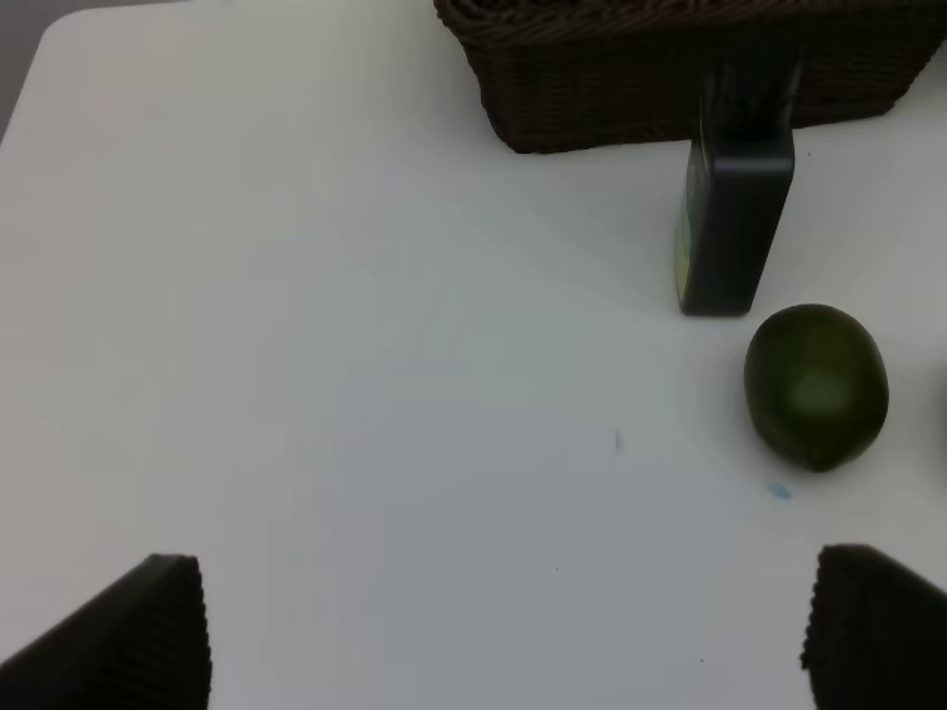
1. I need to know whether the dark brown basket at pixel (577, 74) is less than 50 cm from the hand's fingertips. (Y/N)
Y
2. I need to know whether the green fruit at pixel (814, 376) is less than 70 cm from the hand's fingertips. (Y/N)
Y
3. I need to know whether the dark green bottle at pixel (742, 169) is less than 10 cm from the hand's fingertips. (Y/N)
N
